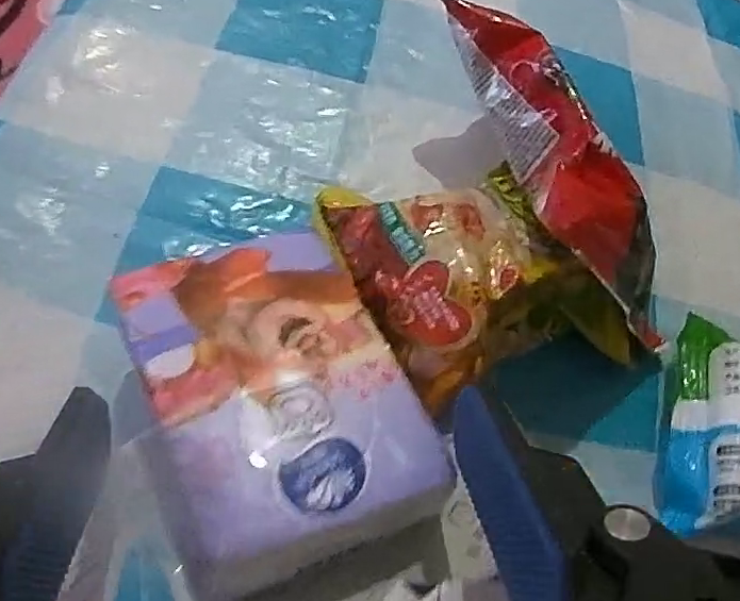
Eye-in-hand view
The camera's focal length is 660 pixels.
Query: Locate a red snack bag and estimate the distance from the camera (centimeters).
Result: x=547, y=143, 17.5 cm
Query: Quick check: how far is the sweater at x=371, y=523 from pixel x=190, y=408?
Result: No sweater in view
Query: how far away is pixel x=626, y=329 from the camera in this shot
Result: 18.0 cm
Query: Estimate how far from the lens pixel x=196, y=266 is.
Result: 13.8 cm
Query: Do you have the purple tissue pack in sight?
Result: Yes
